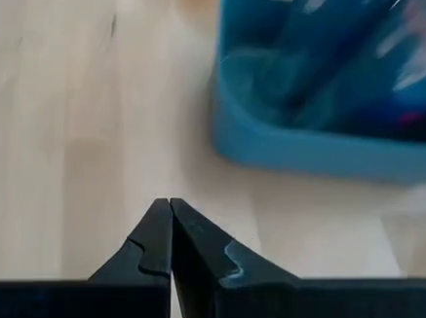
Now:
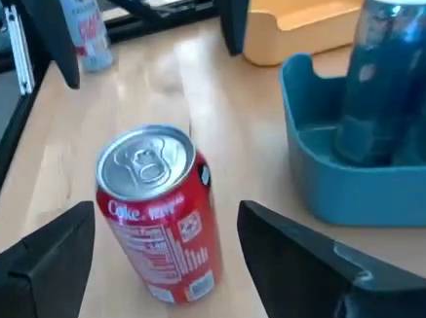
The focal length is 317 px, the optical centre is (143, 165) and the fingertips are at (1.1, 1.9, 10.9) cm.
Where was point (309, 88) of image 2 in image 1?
[250, 6]
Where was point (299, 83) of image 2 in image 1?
out of view
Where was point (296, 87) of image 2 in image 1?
[238, 0]
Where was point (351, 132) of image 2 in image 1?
[276, 69]
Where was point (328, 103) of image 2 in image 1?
[267, 24]
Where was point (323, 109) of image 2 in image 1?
[260, 29]
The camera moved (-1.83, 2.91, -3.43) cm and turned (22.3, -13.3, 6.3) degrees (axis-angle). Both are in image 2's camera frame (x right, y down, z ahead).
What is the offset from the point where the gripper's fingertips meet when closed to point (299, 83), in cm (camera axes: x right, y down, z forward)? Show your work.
In image 1: out of view, so can't triangulate
Depth by eye ≈ 28.4 cm
Right of the camera ≈ 14.2 cm
Down from the camera ≈ -7.4 cm
From the fingertips = (right, down, depth) - fingertips = (14.2, -7.4, 28.4) - (1.1, 1.9, 10.9) = (13.1, -9.3, 17.5) cm
Between the fingers? no
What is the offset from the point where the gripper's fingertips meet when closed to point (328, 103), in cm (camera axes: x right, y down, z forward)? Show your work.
In image 1: (267, 24)
Lens distortion: small
Without the rotation = (267, 24) rotated by (-22.3, 13.3, -6.3) degrees = (333, 131)
Parallax in y = 131 - 103 = 28 px
Pixels from centre = 131 - 165 = -34 px
Depth = (focal length × move down - pixels from centre × move ahead) / parallax = (317 × 2.91 - (-34) × (-3.43)) / 28 = (922.47 - 116.62) / 28 = 805.85 / 28 = 28.8 cm
Right of the camera ≈ 17.0 cm
Down from the camera ≈ -5.7 cm
From the fingertips = (right, down, depth) - fingertips = (17.0, -5.7, 28.8) - (1.1, 1.9, 10.9) = (15.9, -7.6, 17.9) cm
Between the fingers? no
